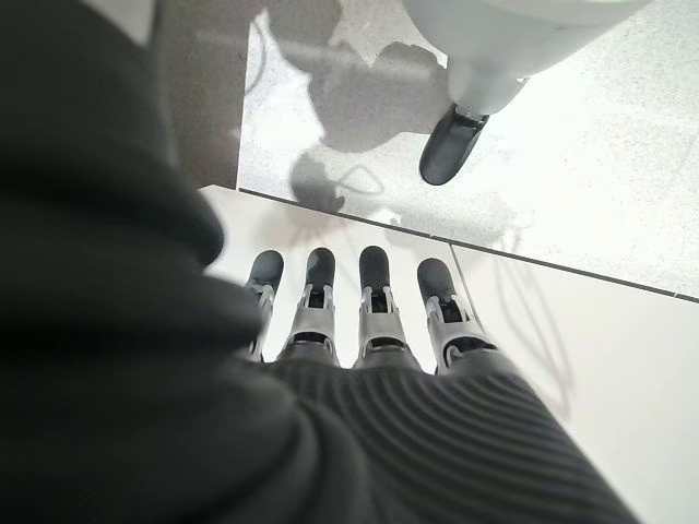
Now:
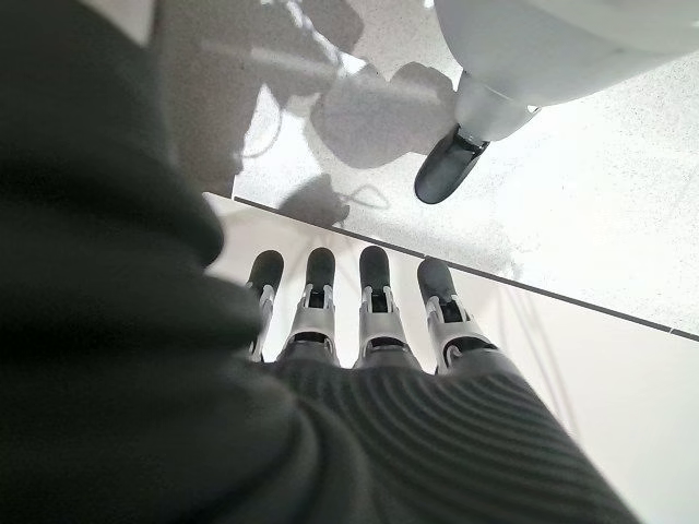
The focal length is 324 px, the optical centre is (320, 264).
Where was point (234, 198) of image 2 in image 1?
[238, 189]
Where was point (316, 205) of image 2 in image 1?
[321, 193]
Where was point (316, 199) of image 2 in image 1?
[320, 187]
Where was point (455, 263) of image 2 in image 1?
[461, 241]
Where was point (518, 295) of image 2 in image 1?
[524, 269]
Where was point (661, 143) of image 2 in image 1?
[661, 111]
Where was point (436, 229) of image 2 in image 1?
[441, 209]
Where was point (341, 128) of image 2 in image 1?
[342, 112]
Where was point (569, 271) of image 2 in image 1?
[574, 242]
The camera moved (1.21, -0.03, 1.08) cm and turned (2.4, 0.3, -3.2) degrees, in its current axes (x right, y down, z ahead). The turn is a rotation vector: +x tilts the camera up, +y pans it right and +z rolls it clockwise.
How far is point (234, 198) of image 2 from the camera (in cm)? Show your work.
In image 1: (238, 189)
Lens distortion: small
With the camera's turn undone = (238, 189) rotated by (-2.4, -0.3, 3.2) degrees = (241, 199)
Parallax in x = 241 - 234 = 7 px, too small to triangulate
Estimated depth ≈ 60.9 cm
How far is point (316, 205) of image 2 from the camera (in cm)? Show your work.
In image 1: (321, 193)
Lens distortion: small
With the camera's turn undone = (321, 193) rotated by (-2.4, -0.3, 3.2) degrees = (323, 207)
Parallax in x = 323 - 316 = 7 px, too small to triangulate
Estimated depth ≈ 57.1 cm
